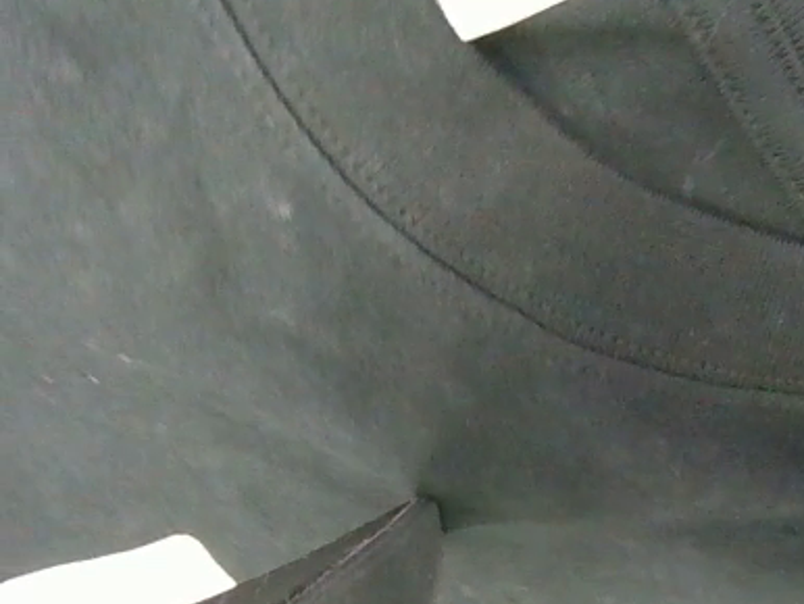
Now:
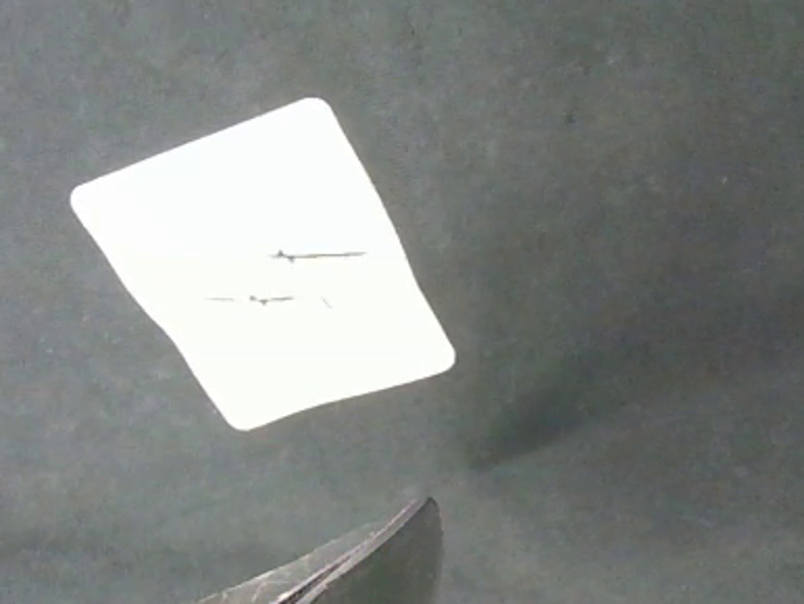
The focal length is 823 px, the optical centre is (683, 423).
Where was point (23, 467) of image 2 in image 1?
out of view
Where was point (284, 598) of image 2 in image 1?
on the gripper
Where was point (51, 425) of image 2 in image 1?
out of view
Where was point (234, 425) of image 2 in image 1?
out of view
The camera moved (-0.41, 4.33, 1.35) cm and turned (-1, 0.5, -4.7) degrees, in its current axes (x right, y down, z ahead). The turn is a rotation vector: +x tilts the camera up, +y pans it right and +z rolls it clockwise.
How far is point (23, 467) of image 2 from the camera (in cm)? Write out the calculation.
Same point in image 1: out of view, so can't triangulate
Estimated depth ≈ 16.9 cm
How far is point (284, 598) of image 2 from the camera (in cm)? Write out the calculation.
Same point in image 1: it moves with the camera, so can't triangulate
Estimated depth ≈ 9.7 cm
